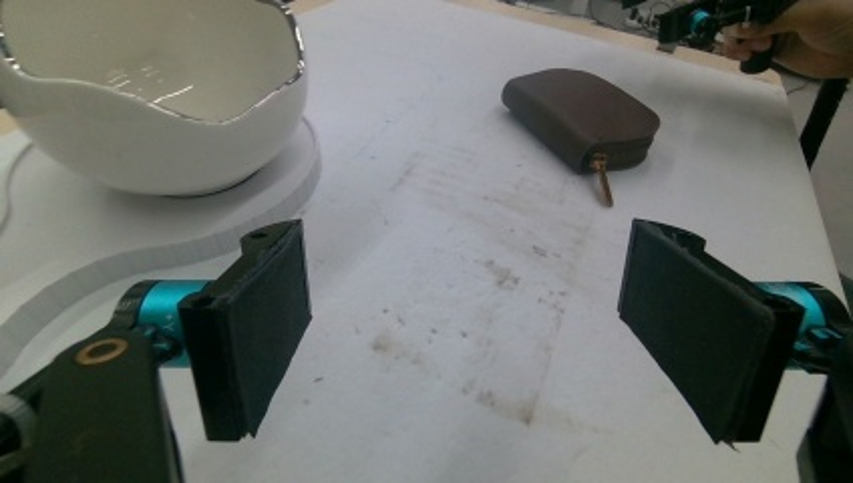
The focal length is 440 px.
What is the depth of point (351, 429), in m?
0.168
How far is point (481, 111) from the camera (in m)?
0.358
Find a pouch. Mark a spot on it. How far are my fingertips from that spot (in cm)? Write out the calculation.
Where the fingertips would meet: at (463, 270), depth ≈ 11.4 cm
Pouch: at (582, 115), depth ≈ 31.1 cm
Ahead = object depth - fingertip depth = 31.1 - 11.4 = 19.7 cm
Right of the fingertips ≈ 10.1 cm
Down from the fingertips ≈ -9.7 cm
Total distance = √(ahead² + right² + down²) = √(19.7² + 10.1² + (-9.7)²) = 24.2 cm
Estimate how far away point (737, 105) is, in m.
0.417
